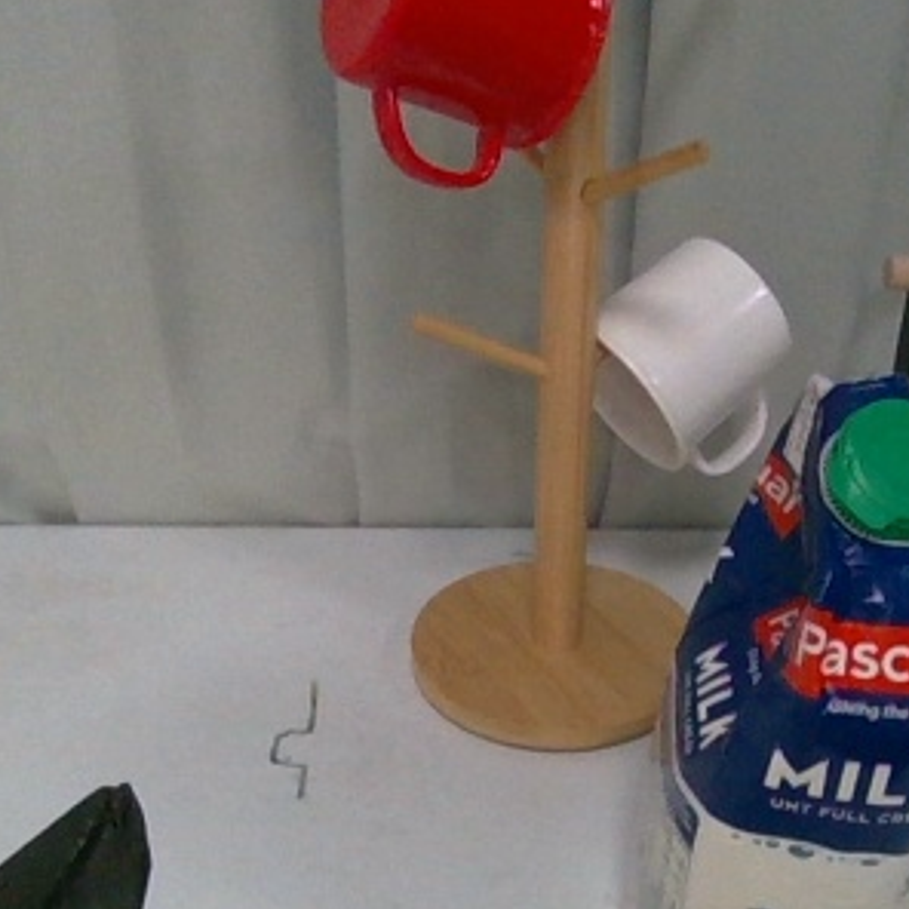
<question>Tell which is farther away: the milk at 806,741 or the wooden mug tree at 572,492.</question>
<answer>The wooden mug tree is more distant.</answer>
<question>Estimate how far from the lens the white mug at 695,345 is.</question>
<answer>Roughly 46.4 cm from the viewpoint.</answer>
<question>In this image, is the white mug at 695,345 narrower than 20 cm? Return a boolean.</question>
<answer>True</answer>
